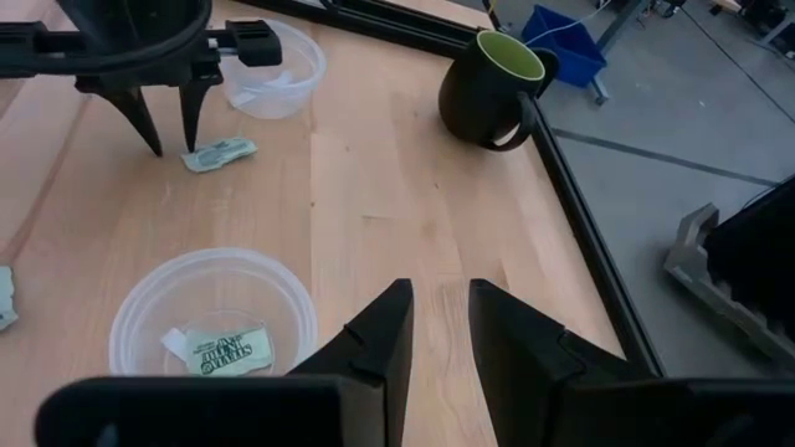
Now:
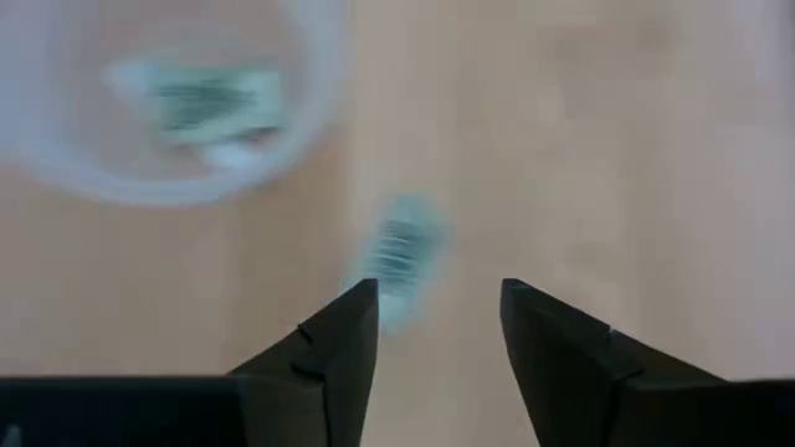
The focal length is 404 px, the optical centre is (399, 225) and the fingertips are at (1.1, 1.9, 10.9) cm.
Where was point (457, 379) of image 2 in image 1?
out of view
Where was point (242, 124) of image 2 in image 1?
[244, 368]
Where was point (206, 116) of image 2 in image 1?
[222, 363]
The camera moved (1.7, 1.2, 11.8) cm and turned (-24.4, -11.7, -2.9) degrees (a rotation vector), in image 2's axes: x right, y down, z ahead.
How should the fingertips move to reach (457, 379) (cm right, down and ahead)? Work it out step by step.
Match in image 1: out of view, so can't triangulate
Depth by eye: about 17.3 cm
Right of the camera = (x - centre x) * depth / focal length = (457 - 399) * 17.3 / 404 = 2.5 cm
Down from the camera = (y - centre y) * depth / focal length = (379 - 225) * 17.3 / 404 = 6.6 cm
Offset = (right, down, depth) - fingertips = (2.5, 6.6, 17.3) - (1.1, 1.9, 10.9) = (1.4, 4.7, 6.4) cm
Would the fingertips close on that exact spot? no
